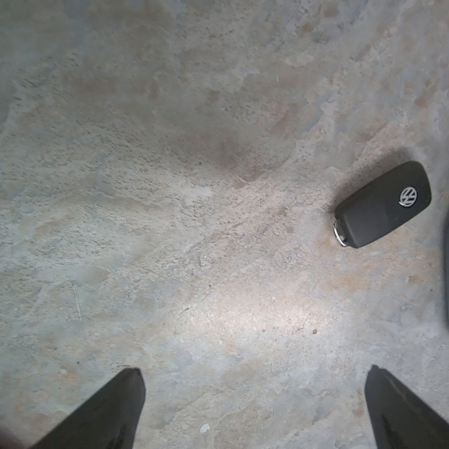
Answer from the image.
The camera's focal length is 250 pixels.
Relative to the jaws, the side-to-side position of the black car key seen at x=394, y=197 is 8.8 cm to the right.
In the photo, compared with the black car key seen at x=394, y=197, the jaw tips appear lower.
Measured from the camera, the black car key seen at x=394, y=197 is 16.0 cm away.
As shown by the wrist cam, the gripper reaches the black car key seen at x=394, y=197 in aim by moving up.
